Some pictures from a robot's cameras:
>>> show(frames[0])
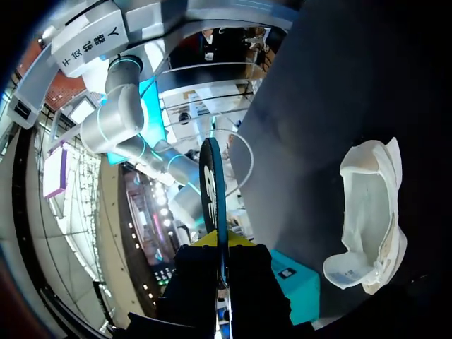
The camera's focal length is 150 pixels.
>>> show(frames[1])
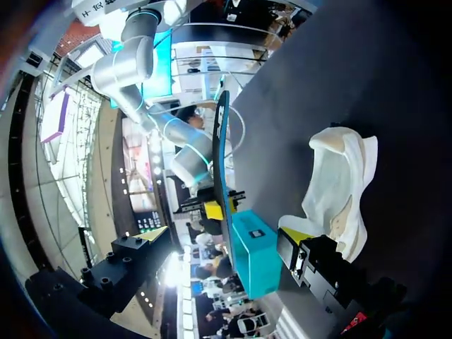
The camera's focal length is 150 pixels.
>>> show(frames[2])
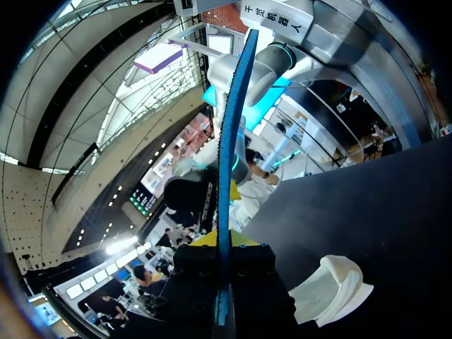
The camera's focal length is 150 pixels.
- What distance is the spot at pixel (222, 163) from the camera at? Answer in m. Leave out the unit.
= 0.08
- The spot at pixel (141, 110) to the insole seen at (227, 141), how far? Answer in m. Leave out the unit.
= 6.41
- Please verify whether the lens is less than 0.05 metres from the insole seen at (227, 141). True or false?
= false
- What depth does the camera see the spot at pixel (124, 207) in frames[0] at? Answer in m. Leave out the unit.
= 5.46
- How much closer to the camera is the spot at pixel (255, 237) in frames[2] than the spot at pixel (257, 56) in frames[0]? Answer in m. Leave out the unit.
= 0.64
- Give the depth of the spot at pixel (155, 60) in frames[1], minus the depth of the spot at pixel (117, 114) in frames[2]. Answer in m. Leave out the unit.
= -3.16
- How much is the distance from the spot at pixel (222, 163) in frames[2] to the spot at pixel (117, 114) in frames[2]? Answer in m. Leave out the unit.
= 6.03
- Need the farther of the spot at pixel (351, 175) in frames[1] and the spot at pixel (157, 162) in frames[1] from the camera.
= spot at pixel (157, 162) in frames[1]
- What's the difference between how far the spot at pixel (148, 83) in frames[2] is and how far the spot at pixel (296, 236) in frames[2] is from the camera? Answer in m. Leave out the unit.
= 3.70
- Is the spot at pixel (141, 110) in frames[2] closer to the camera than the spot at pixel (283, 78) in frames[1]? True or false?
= false
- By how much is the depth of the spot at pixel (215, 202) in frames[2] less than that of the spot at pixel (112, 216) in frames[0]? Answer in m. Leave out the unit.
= 4.17
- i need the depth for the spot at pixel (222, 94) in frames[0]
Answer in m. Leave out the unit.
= 1.78
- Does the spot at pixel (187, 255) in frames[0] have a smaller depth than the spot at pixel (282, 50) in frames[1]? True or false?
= true
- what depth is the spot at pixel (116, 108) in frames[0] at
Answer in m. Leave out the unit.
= 0.27
